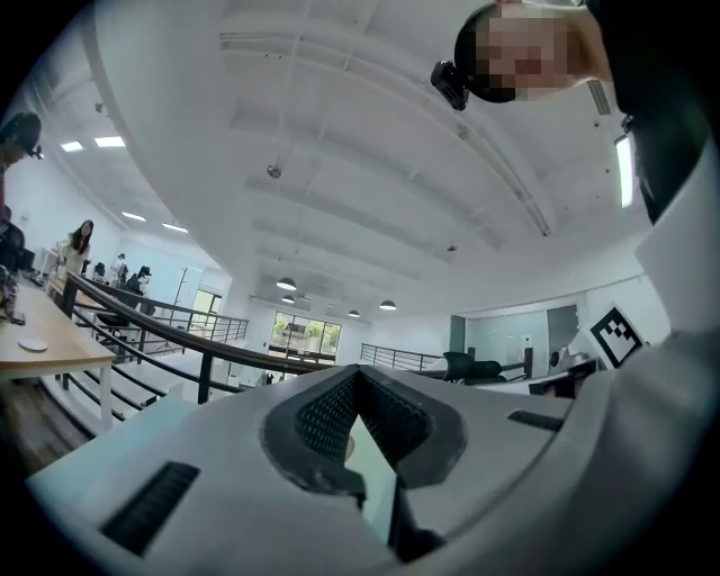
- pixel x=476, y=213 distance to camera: 288 cm
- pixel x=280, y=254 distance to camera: 563 cm
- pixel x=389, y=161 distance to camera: 231 cm
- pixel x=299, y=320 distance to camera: 711 cm
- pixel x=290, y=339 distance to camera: 681 cm
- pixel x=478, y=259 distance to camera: 409 cm
